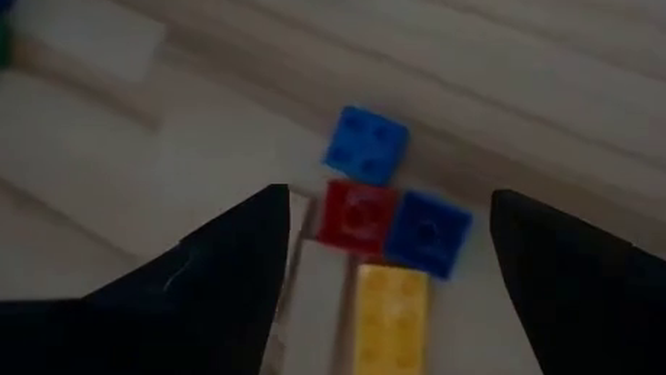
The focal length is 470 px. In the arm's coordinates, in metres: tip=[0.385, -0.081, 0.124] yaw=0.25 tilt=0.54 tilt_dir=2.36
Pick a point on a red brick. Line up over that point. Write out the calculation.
Red brick: at (358, 215)
Where the gripper would land: (450, 184)
Gap right in the picture ≈ -0.042 m
Gap up in the picture ≈ -0.014 m
Picture right, in the arm's axes = (cos(yaw), sin(yaw)) = (cos(0.25), sin(0.25)) = (0.969, 0.247)
Picture up, in the arm's axes = (-sin(yaw), cos(yaw)) = (-0.247, 0.969)
Move = gap right * picture right + gap up * picture up = -0.042 * (0.969, 0.247) + (-0.014) * (-0.247, 0.969) = (-0.037, -0.024) m
Goal = tip + move = (0.385, -0.081) + (-0.037, -0.024) = (0.348, -0.105) m
Distance to move = sqrt((-0.037)^2 + (-0.024)^2) = 0.044 m
Lined up before moving (within 0.02 m)? 0.044 >= 0.02, so no
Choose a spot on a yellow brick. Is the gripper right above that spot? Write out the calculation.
Yellow brick: at (390, 316)
Where the gripper would land: (450, 184)
Gap right in the picture ≈ -0.026 m
Gap up in the picture ≈ -0.059 m
Picture right, in the arm's axes = (cos(yaw), sin(yaw)) = (cos(0.25), sin(0.25)) = (0.969, 0.247)
Picture up, in the arm's axes = (-sin(yaw), cos(yaw)) = (-0.247, 0.969)
Move = gap right * picture right + gap up * picture up = -0.026 * (0.969, 0.247) + (-0.059) * (-0.247, 0.969) = (-0.011, -0.064) m
Goal = tip + move = (0.385, -0.081) + (-0.011, -0.064) = (0.374, -0.145) m
Distance to move = sqrt((-0.011)^2 + (-0.064)^2) = 0.065 m
Lined up (within 0.02 m)? 0.065 >= 0.02, so no
